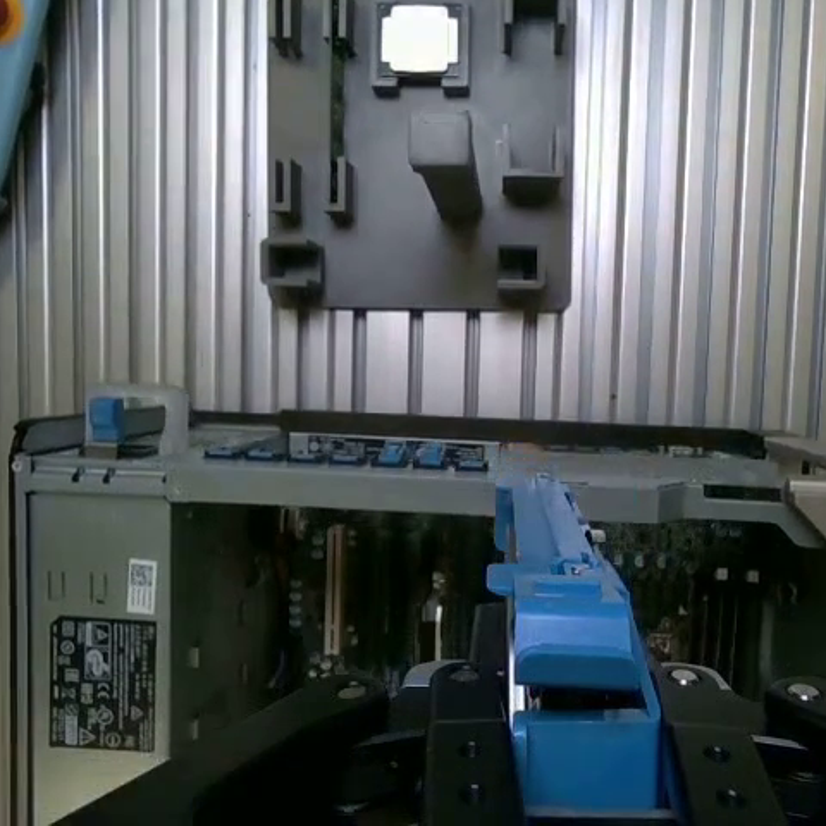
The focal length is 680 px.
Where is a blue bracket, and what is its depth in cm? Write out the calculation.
Location: (592, 758)
Edge pixels: (511, 655), (637, 635)
Size in the image = √((637 − 511)² + (655 − 635)²) = 128 px
Real size ≈ 1.9 cm
Distance from the camera = focal length × real size ÷ size in the image = 680 × 1.9 ÷ 128 = 10.1 cm
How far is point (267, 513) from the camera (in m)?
0.41
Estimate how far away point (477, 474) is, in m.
0.31
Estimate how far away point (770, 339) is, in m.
0.46
